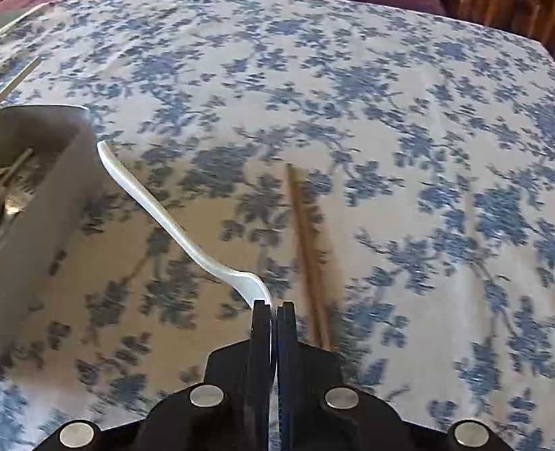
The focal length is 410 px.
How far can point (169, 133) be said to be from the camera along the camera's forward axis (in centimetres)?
35.6

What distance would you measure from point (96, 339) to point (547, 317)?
0.948 feet

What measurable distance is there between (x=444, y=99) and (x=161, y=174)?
0.299 metres

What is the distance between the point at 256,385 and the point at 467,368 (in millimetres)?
176

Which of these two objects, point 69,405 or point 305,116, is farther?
point 305,116

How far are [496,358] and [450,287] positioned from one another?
0.185ft

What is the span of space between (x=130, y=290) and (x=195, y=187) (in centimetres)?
9.7

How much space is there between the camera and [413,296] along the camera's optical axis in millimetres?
247

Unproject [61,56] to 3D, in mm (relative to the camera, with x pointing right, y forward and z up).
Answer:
(-300, 483, 233)

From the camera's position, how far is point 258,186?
310 mm

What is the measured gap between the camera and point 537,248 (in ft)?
0.888

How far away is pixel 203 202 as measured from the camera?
29.9 centimetres

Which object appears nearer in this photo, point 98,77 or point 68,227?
point 68,227

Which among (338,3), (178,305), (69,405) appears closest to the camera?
(69,405)

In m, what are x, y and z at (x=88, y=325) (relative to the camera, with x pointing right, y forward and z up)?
(-0.115, 0.229, -0.062)

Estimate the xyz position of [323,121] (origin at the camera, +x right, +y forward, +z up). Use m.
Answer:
(0.042, 0.368, 0.094)

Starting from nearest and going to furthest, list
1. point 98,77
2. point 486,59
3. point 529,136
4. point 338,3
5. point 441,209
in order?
point 441,209, point 529,136, point 98,77, point 486,59, point 338,3

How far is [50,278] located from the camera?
25.1 cm

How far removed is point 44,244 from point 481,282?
0.292m

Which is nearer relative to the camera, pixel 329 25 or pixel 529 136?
pixel 529 136

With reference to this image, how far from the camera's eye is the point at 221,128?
360 mm

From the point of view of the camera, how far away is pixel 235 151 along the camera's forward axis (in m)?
0.338

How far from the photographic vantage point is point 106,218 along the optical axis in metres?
0.288
